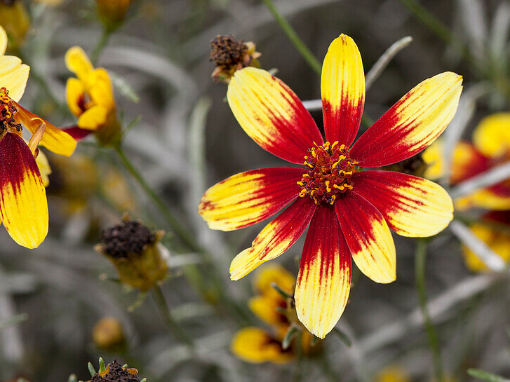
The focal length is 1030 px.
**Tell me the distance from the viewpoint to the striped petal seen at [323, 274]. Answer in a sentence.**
The estimated depth of the striped petal seen at [323, 274] from the camera is 0.177 m.

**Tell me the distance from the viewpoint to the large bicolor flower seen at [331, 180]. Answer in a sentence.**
The estimated depth of the large bicolor flower seen at [331, 180] from the camera is 0.188 m.

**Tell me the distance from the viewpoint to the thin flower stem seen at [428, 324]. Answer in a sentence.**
The estimated depth of the thin flower stem seen at [428, 324] from the camera is 0.215 m.

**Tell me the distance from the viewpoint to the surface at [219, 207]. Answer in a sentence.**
The estimated depth of the surface at [219, 207] from the camera is 0.182 m.

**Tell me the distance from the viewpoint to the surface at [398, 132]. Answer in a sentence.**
The estimated depth of the surface at [398, 132] from the camera is 0.183 m.

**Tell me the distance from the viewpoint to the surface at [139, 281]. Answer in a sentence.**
The estimated depth of the surface at [139, 281] from the camera is 0.205 m.

